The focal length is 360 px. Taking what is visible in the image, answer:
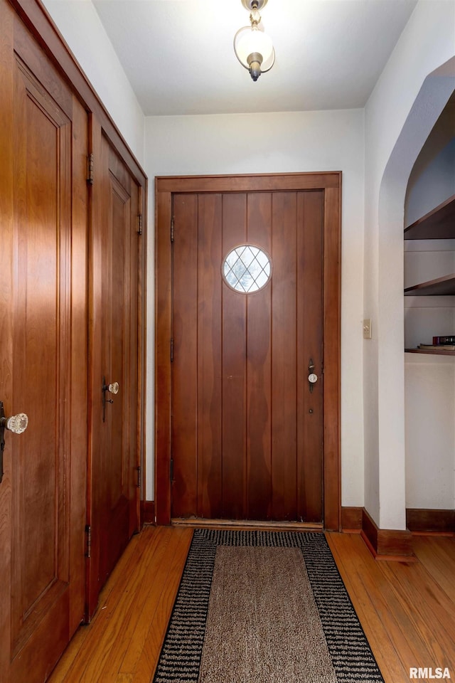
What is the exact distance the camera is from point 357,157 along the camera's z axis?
219cm

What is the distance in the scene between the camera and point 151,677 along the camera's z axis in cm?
124

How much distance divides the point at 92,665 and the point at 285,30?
2.67 meters

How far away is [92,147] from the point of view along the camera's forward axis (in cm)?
149

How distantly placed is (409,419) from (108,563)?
1836mm

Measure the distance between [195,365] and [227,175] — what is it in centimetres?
119

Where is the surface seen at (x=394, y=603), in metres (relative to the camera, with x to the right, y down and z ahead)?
(0.74, 1.16, 1.59)

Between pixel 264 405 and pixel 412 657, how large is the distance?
1281mm

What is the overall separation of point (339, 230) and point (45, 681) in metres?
2.43

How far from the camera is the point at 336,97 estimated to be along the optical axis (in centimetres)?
208

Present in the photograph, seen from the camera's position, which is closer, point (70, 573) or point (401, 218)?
point (70, 573)

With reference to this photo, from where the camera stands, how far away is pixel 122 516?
1929 millimetres

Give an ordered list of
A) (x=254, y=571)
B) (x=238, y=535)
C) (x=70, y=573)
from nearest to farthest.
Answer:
(x=70, y=573) < (x=254, y=571) < (x=238, y=535)

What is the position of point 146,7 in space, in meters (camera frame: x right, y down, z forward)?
(-0.34, -1.40, 1.50)

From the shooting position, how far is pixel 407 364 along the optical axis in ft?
7.13

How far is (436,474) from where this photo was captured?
2.16 meters

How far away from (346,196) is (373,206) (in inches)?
8.7

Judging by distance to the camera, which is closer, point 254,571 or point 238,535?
point 254,571

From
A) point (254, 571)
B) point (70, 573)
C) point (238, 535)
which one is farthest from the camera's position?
point (238, 535)

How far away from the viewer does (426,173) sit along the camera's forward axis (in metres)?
2.13

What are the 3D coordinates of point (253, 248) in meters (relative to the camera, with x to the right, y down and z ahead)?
(0.16, -0.58, 2.23)

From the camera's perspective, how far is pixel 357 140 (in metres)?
2.19
